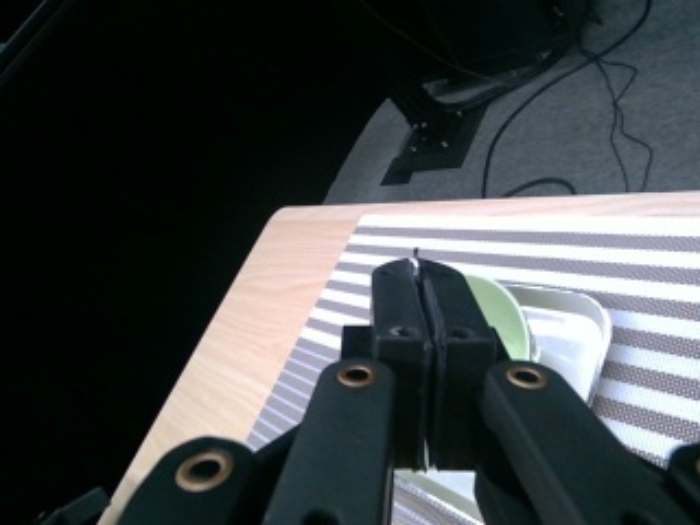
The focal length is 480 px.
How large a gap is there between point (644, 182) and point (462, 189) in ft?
1.714

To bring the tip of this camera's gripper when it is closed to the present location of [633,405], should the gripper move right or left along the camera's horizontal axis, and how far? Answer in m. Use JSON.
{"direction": "right", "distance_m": 0.147}

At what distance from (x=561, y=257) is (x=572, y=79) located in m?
1.329

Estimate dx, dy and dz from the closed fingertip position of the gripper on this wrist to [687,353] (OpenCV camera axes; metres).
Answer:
(0.175, 0.044, 0.144)

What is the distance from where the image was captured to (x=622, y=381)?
0.271 m

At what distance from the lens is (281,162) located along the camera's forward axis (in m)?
1.456

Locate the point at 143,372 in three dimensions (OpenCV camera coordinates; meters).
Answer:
(-0.511, 0.273, 1.190)

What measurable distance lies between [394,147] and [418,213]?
144.2cm

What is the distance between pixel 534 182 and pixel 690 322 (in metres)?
1.123

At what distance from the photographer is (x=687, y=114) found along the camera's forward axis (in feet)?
3.640

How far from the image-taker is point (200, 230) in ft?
4.193

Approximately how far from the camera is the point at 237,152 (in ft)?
4.415

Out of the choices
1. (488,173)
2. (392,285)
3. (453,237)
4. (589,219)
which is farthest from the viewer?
(488,173)

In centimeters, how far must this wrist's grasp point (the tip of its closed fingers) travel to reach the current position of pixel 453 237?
32.2

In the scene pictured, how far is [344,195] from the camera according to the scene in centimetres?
190.0

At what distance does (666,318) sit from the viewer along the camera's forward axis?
27.3cm

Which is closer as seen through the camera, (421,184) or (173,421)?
(173,421)

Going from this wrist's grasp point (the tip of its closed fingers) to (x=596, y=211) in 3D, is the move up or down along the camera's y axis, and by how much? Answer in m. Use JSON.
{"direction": "up", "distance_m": 0.044}

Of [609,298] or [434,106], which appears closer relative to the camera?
[609,298]

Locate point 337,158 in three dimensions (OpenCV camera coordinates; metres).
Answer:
(-0.040, -0.356, 1.632)

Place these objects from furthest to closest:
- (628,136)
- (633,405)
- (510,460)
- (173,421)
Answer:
(628,136) → (173,421) → (633,405) → (510,460)

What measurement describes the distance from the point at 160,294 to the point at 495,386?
1.247m

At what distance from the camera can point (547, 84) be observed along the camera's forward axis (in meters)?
1.489

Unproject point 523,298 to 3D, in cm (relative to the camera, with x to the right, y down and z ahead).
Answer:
(12.3, 2.5, 33.2)

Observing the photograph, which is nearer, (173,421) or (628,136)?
(173,421)

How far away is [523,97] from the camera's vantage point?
1534 mm

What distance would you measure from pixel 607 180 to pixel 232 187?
983 millimetres
